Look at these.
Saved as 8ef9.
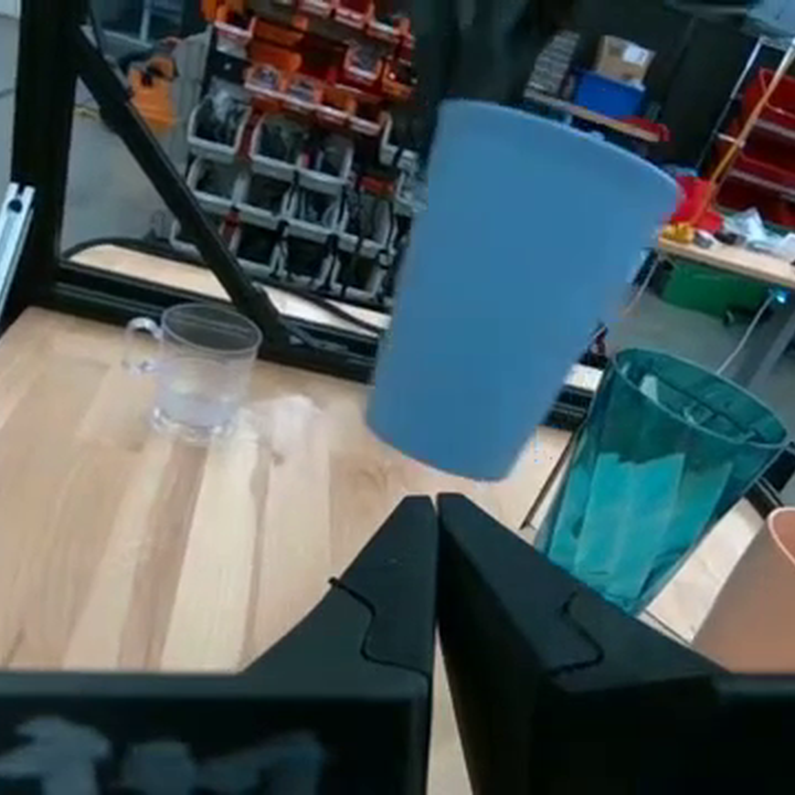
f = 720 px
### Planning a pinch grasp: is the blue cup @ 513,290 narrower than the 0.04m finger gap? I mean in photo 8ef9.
no

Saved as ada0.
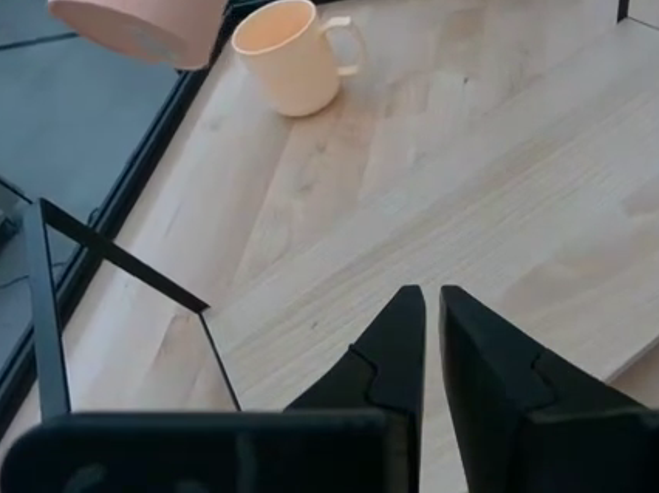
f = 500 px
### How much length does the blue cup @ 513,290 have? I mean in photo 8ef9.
0.109m

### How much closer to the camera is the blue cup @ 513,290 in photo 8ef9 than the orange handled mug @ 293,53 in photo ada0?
0.243m

